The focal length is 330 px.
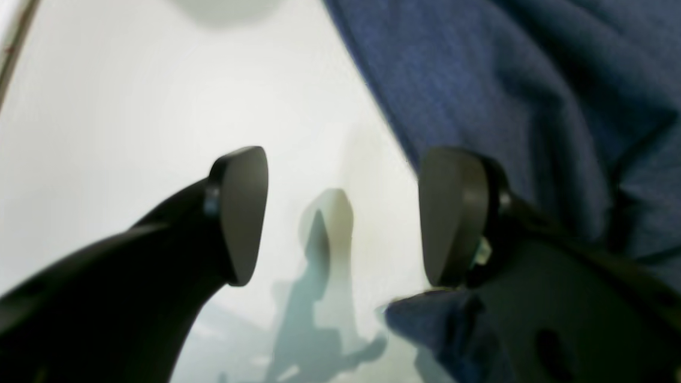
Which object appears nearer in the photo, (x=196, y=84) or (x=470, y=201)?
(x=470, y=201)

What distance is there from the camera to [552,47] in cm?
18.5

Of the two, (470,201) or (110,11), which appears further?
(110,11)

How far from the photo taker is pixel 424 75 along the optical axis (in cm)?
18.6

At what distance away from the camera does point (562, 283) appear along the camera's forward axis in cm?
6.0

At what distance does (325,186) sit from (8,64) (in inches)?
7.68

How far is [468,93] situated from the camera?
0.183 m

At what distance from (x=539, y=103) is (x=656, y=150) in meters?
0.070

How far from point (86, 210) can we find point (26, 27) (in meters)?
0.115

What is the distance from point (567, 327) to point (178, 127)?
0.636 feet

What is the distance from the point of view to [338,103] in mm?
188

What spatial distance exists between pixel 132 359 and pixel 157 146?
0.490ft

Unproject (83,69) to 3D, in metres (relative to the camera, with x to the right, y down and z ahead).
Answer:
(-0.146, -0.070, 0.190)

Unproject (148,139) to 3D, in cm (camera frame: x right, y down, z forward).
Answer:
(-10.6, -2.9, 18.6)

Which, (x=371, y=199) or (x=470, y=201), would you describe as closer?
(x=470, y=201)

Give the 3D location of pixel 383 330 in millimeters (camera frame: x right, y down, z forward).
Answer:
(24, 74, 174)

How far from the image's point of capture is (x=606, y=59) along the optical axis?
177 millimetres

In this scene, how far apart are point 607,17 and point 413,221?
6.76 inches

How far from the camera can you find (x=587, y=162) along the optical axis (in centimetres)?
17.2

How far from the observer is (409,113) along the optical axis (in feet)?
0.602

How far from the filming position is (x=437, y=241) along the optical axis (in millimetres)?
90
